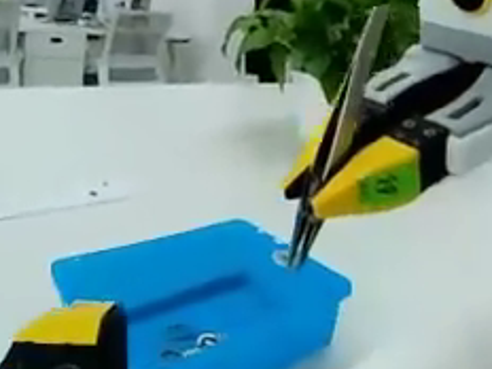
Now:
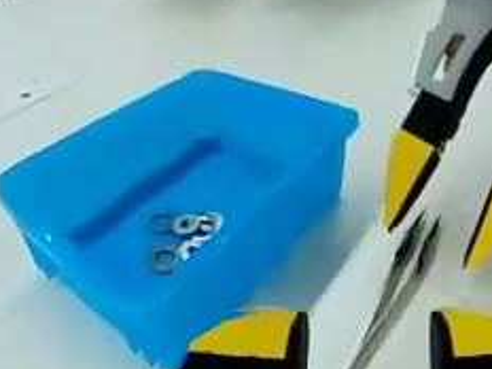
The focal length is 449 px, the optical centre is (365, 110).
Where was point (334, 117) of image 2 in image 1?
[332, 282]
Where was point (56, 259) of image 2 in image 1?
hidden
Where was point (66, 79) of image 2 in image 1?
[133, 189]
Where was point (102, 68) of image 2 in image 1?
[166, 188]
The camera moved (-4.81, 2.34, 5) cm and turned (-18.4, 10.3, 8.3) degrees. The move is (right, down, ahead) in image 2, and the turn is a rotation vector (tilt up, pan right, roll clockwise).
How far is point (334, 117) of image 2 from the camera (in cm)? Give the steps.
Match in image 1: (332, 282)
Lens distortion: too large to triangulate
Depth by eye ≈ 25.6 cm
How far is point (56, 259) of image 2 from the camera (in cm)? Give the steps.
Match in image 1: hidden, so can't triangulate
Depth by eye ≈ 13.4 cm
